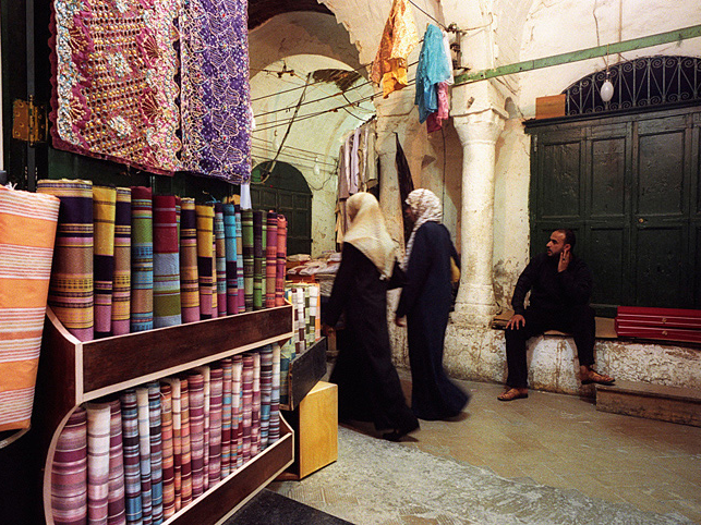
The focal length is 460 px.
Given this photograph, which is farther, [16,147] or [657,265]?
[657,265]

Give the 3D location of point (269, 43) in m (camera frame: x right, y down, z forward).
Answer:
(-1.51, -4.11, 8.51)

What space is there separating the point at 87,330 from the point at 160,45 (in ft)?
3.89

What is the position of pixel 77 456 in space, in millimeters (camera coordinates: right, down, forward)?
(-764, 545, 1260)

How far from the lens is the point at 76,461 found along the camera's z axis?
4.12 feet

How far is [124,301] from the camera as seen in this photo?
1.37m

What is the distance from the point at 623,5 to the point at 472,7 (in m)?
1.88

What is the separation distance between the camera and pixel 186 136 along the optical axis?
199cm

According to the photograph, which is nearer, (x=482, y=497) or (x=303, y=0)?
(x=482, y=497)

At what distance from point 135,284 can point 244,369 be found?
2.40ft

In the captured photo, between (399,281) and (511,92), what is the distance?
3.44 m

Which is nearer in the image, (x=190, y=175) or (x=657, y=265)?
(x=190, y=175)

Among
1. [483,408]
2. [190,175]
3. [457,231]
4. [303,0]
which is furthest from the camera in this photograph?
[303,0]

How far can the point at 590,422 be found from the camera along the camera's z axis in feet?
12.8

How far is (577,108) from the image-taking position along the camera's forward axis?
18.5ft

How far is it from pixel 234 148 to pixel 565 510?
256 centimetres

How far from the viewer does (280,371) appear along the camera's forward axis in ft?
8.26

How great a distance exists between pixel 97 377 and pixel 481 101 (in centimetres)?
506

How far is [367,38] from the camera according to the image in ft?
19.9

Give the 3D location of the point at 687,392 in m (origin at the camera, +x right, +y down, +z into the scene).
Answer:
(2.87, 1.11, 3.99)

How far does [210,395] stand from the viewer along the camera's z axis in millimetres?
1805

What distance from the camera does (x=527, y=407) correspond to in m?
4.24

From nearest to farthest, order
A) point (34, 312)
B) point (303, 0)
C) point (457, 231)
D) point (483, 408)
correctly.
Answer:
point (34, 312)
point (483, 408)
point (457, 231)
point (303, 0)
